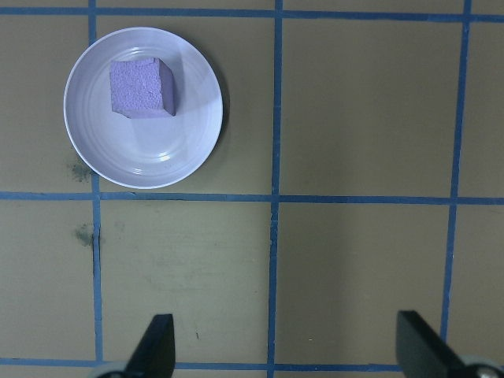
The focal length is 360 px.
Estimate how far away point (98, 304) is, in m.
0.504
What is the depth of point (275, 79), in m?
0.477
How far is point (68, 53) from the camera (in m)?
0.474
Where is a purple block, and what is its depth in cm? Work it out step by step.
Position in the image: (142, 90)
Edge pixels: (111, 90), (173, 86)
Apparent span = sqrt((173 - 111)**2 + (90 - 86)**2) = 62 px
Physical span ~ 7.6 cm
Depth = focal length * physical span / apparent span = 360 * 7.6 / 62 = 44.1 cm
